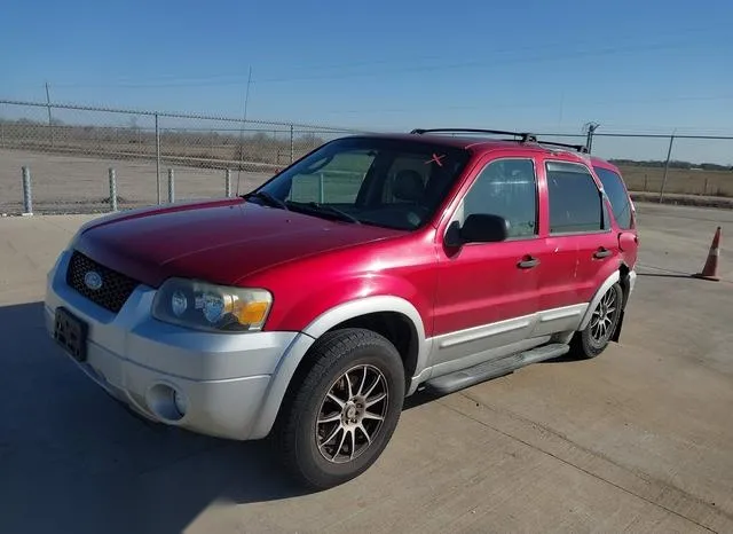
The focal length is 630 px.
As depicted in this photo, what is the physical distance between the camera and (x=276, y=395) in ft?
9.21

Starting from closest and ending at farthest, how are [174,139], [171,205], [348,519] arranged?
[348,519]
[171,205]
[174,139]

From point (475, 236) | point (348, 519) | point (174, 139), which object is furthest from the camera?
point (174, 139)

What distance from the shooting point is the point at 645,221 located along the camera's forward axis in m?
16.7

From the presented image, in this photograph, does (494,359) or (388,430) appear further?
(494,359)

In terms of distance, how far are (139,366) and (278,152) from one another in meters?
21.2

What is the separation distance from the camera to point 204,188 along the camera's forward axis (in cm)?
1927

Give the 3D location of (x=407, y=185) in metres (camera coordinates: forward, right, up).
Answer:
(3.96, 0.26, 0.52)

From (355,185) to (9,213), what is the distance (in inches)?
354

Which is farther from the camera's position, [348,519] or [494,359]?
[494,359]

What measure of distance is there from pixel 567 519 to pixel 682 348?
3.55 meters

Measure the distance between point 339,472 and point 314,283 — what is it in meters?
1.01

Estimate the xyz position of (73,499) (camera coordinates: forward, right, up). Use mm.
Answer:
(2914, -1355, -1074)

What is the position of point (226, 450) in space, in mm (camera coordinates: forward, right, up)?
(3447, -769, -1007)

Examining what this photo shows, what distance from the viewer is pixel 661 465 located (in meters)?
3.69

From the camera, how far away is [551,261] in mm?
4312

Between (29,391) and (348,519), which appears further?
(29,391)

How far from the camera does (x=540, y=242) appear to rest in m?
4.23

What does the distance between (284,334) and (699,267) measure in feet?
31.7

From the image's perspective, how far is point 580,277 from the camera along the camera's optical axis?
4699mm

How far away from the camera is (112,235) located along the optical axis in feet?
10.9

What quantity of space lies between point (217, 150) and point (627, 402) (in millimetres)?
26721

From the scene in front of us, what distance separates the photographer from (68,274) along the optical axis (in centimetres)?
344
